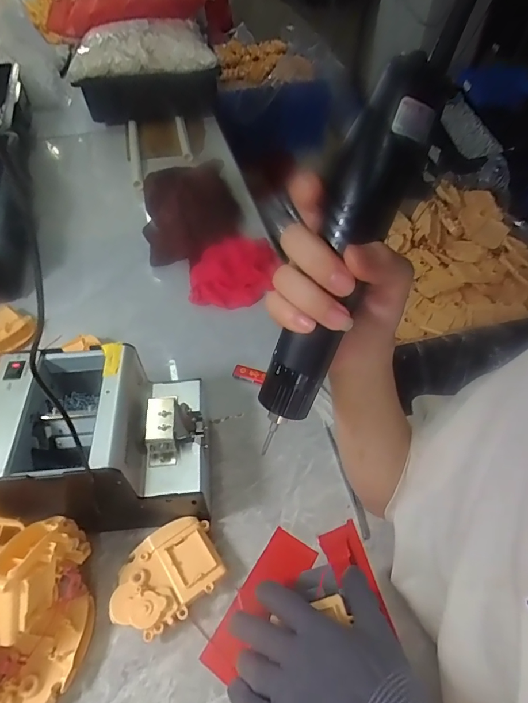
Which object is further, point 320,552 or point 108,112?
point 108,112

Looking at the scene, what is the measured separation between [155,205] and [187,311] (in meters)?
0.204

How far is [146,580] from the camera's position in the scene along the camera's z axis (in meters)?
0.370

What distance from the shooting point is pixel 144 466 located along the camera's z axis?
38.5 centimetres

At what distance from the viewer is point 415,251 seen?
844mm

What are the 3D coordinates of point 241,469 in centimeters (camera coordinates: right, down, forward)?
(-2.5, 13.1, 46.4)

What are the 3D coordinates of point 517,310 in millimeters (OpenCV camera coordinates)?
(428, -69, 705)

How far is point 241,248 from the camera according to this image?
0.643 meters

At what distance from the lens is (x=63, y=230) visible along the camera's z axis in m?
0.734

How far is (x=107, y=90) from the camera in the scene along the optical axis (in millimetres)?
906

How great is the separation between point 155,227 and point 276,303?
0.505m

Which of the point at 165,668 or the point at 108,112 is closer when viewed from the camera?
the point at 165,668

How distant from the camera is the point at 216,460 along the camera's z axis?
47.3 centimetres

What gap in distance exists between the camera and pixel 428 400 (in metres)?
0.394

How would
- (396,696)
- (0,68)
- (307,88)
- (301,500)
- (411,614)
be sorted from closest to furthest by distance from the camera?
(396,696) → (411,614) → (301,500) → (0,68) → (307,88)

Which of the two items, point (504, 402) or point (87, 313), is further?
point (87, 313)

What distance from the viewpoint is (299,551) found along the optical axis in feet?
1.355

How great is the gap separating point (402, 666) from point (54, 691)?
0.866 feet

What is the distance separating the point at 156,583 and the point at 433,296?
0.655 m

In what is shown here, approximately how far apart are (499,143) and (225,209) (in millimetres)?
1730

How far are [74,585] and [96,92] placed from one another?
959 mm

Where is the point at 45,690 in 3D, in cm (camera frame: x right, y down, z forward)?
(-16.8, 26.1, 32.3)

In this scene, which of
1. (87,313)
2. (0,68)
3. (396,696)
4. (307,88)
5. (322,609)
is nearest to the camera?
(396,696)
